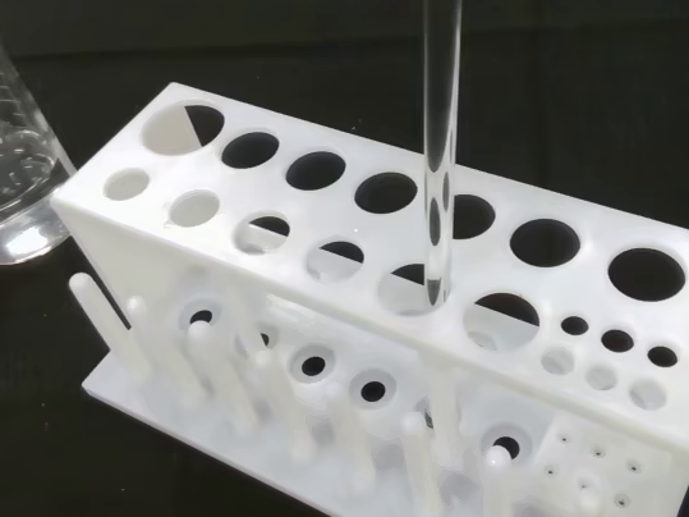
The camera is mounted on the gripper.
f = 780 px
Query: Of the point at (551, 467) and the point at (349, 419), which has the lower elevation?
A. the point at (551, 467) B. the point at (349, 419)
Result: A
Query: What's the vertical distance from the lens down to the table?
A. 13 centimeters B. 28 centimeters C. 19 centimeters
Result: B
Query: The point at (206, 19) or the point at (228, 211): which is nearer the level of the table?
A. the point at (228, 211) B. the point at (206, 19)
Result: B
